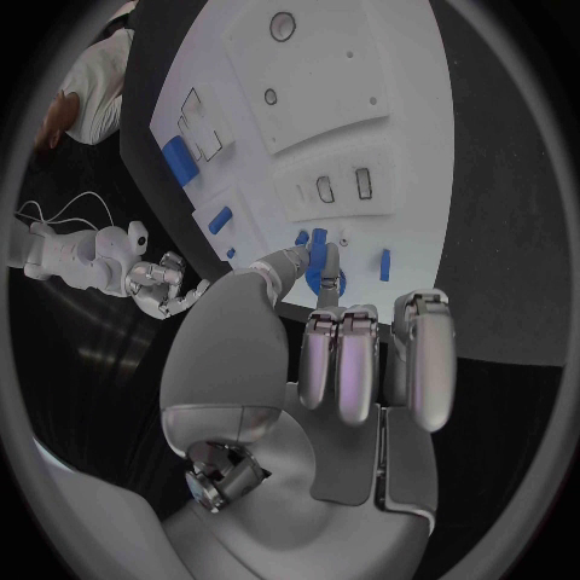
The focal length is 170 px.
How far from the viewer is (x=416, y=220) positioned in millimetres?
120

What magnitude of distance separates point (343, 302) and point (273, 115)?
0.707 feet

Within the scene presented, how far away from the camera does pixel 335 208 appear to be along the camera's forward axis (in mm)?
150

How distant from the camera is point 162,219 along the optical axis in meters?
0.388

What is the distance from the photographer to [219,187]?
20.9 centimetres

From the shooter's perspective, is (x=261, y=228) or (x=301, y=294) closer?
(x=261, y=228)

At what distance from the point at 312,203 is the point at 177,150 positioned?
0.199 m

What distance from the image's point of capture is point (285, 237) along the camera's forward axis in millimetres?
217

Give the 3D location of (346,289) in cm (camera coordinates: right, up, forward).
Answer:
(7.5, 0.1, 22.6)

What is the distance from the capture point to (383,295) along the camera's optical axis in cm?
19.8

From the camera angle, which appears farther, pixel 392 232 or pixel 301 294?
pixel 301 294

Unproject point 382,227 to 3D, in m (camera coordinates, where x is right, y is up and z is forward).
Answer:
(0.088, 0.049, 0.144)

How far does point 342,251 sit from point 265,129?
0.442 ft

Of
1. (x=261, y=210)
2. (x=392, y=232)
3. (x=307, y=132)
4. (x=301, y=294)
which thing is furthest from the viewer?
(x=301, y=294)

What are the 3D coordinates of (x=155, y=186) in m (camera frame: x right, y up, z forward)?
(-0.351, 0.210, 0.297)

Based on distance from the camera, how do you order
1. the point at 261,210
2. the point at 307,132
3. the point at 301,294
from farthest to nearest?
1. the point at 301,294
2. the point at 261,210
3. the point at 307,132

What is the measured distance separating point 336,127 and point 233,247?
0.219 metres

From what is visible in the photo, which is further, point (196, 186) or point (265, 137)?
point (196, 186)

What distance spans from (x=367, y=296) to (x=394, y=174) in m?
0.138

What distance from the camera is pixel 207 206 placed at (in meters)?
0.229

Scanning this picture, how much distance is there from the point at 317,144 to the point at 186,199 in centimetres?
29.4

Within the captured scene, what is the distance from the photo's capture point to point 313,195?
0.151 meters

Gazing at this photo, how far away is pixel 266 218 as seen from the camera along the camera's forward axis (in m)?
0.209
